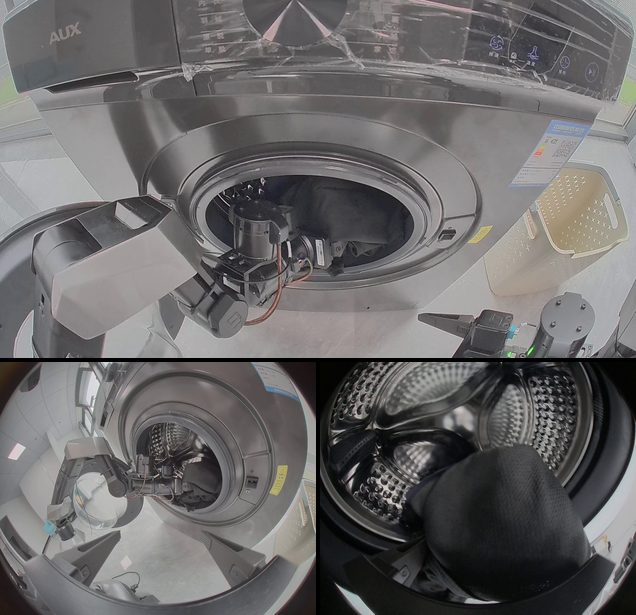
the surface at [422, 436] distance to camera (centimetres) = 17.0
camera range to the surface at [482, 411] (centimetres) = 16.5
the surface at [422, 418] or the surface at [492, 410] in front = surface at [422, 418]
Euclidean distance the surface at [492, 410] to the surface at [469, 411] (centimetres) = 6.5
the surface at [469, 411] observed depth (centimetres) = 15.6
